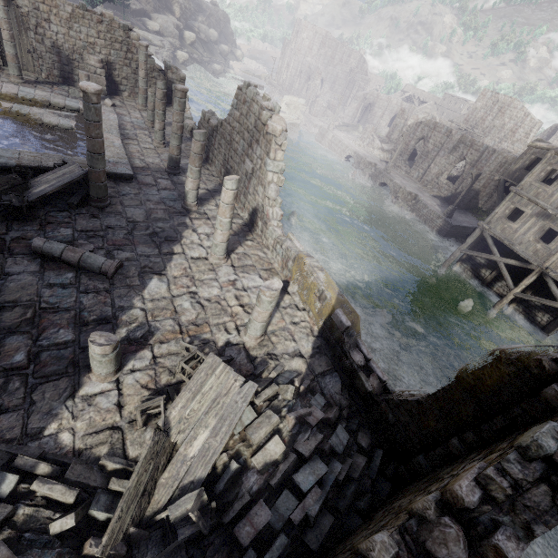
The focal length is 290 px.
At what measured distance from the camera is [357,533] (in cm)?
511

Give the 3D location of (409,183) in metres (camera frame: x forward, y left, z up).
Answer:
(35.46, -15.92, 11.60)

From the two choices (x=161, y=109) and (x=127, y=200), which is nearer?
(x=127, y=200)

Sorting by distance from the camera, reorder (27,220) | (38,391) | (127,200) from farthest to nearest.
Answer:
(127,200)
(27,220)
(38,391)

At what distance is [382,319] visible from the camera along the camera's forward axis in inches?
643

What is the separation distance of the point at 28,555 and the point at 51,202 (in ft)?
33.9

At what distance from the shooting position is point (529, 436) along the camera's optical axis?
3663mm

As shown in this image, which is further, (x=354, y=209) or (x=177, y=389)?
(x=354, y=209)

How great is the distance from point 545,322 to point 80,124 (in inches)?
1277

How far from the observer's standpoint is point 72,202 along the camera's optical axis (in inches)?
409

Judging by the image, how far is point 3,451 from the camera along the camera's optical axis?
5.12m

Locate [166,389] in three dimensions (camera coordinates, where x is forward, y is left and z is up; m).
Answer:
(6.90, 2.68, -2.64)

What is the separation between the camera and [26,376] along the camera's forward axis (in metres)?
6.13

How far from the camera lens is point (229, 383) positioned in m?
6.55

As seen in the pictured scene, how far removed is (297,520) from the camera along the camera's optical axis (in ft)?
17.3

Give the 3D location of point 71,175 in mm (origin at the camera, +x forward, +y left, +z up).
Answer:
(10452, 7476, 3718)

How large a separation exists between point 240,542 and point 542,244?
22.9 metres

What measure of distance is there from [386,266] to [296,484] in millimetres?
19108

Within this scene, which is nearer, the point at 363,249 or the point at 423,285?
the point at 423,285

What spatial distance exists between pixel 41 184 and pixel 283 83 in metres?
73.2

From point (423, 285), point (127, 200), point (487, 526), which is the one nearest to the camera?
point (487, 526)

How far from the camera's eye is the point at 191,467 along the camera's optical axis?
5604 millimetres

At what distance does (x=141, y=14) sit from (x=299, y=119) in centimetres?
5774
